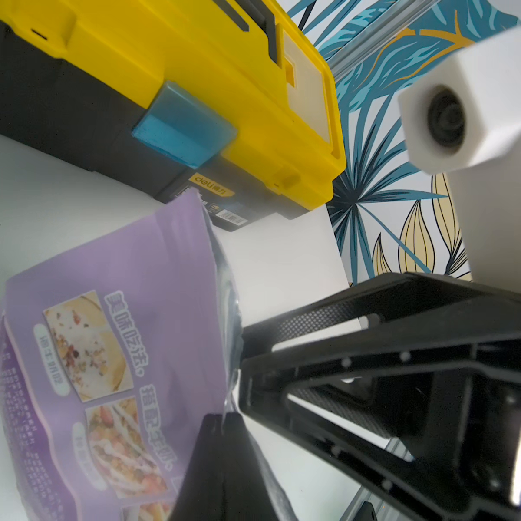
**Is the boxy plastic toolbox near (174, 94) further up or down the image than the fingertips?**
In the image, the boxy plastic toolbox near (174, 94) appears further up.

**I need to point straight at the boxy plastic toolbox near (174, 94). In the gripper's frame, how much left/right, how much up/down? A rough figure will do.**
Shift 0.03 meters to the left and 0.09 meters up.

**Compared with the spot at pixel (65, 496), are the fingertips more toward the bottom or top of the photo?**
The fingertips are closer to the top edge than the spot at pixel (65, 496).

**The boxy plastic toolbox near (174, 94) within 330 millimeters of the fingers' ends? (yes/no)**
Yes

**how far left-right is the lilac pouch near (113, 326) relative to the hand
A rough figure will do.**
Best guess: 0.04 meters to the left.

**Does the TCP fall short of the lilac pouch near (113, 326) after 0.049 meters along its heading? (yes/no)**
No

